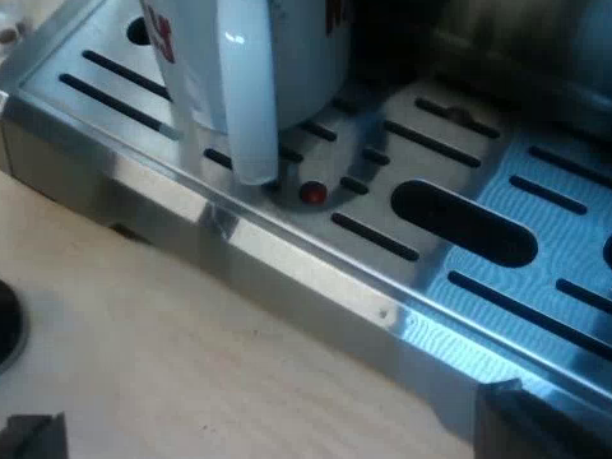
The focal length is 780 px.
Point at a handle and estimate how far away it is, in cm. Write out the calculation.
Location: (244, 19)
Edges: (222, 77), (273, 74)
Span in pixels = sqrt((273 - 222)^2 + (77 - 74)^2) = 51 px
Real span ≈ 1.6 cm
Distance = focal length * real span / span in pixels = 780 * 1.6 / 51 = 24.5 cm
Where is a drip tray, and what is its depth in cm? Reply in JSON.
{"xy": [463, 242], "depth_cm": 28.6}
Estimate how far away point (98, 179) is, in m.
0.32
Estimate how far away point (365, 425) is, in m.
0.31
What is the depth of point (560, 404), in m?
0.25
